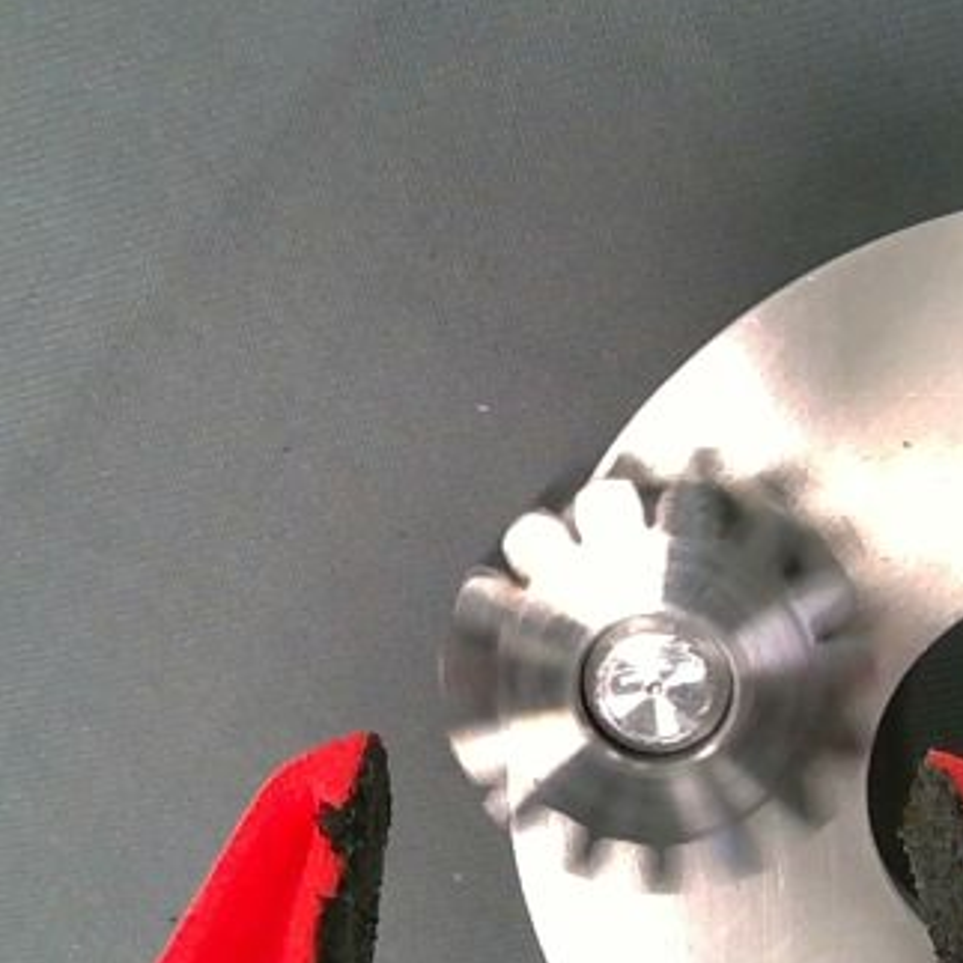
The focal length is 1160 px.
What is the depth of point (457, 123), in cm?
13.9
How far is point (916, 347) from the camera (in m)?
0.131
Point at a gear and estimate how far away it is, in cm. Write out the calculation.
Location: (645, 669)
Edge pixels: (455, 635), (835, 711)
Span in pixels = sqrt((835 - 455)^2 + (711 - 635)^2) = 388 px
Physical span ≈ 4.6 cm
Distance = focal length * physical span / span in pixels = 1160 * 4.6 / 388 = 13.8 cm
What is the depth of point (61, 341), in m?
0.148
